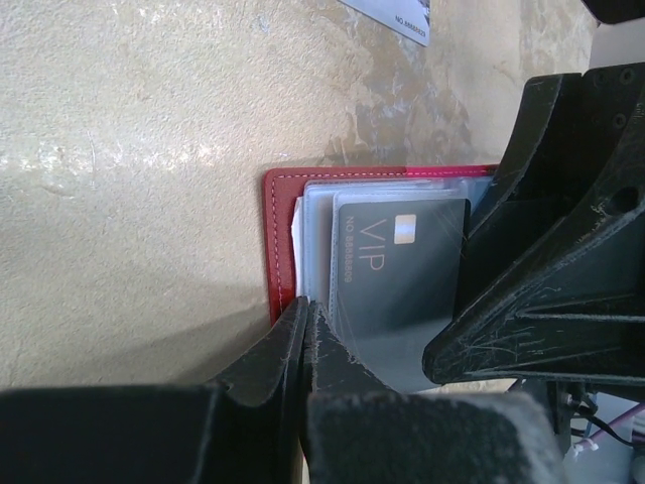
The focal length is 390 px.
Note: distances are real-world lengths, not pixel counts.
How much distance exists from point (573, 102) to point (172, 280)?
0.525 ft

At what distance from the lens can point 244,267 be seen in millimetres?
137

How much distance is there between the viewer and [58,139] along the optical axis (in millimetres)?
98

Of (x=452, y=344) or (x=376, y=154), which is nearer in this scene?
(x=452, y=344)

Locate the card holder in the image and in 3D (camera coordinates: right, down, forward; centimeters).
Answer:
(280,243), at (-1.7, -0.1, 14.2)

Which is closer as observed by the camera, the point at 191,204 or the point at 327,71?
the point at 191,204

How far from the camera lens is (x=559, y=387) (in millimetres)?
350

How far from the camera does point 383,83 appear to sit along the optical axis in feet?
0.60

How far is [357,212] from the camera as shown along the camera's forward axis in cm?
13.7

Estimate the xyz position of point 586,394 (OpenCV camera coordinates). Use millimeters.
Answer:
(260, 151, 393)

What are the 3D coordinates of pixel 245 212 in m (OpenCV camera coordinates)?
(-0.029, -0.011, 0.136)

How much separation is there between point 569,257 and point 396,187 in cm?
6.1

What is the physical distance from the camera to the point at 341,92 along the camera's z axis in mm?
164

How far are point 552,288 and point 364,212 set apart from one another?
6.7 cm

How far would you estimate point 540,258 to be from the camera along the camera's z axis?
124mm

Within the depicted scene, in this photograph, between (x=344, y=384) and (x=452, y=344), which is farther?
(x=452, y=344)

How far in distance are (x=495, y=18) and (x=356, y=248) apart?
0.21 metres

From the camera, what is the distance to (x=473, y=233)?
0.505ft
